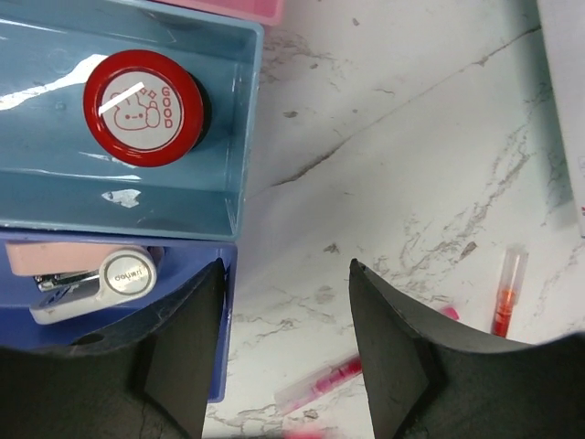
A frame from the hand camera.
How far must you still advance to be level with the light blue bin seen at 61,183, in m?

About 0.041 meters.

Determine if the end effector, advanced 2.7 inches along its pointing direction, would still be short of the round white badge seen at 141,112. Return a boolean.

False

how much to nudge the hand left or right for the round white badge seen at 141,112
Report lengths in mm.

55 millimeters to the left.

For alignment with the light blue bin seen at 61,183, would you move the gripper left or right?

Left, that's it.

